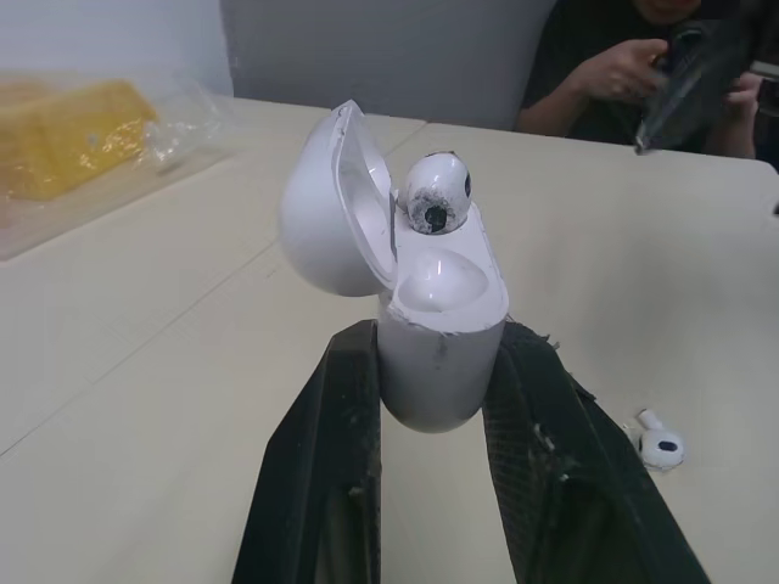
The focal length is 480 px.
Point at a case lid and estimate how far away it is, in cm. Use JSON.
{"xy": [336, 215], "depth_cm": 6.8}
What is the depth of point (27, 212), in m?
0.36
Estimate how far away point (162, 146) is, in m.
0.45
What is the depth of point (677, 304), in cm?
27.5
